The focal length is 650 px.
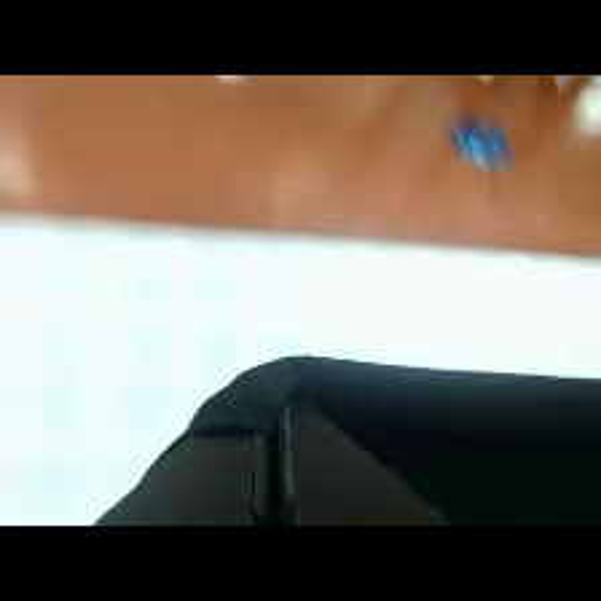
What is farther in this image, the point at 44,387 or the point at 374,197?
the point at 374,197

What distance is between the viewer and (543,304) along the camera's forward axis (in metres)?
0.82

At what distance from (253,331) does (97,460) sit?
208 mm

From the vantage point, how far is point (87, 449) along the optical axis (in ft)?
1.85

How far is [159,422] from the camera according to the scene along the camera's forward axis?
0.60 metres

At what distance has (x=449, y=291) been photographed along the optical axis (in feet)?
2.58

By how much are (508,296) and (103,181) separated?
0.51 m

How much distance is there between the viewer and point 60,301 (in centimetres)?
64.4

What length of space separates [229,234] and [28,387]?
0.932ft

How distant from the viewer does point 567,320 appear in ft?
2.66

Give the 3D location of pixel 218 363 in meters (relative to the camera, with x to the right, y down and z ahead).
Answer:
(-0.062, 0.053, 0.649)

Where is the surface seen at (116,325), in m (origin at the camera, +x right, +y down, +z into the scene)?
(-0.164, 0.015, 0.645)

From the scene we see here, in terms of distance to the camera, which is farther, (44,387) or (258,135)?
(258,135)

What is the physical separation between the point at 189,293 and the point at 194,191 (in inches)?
5.90

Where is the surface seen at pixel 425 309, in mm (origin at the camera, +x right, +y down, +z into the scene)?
(171, -1, 761)

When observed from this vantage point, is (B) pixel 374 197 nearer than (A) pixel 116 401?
No

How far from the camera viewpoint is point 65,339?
0.62 m

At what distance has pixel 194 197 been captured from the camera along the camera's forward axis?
2.522ft

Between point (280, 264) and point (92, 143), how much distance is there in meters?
0.27

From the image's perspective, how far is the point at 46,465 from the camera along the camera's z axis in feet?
1.81

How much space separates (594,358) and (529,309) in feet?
0.31
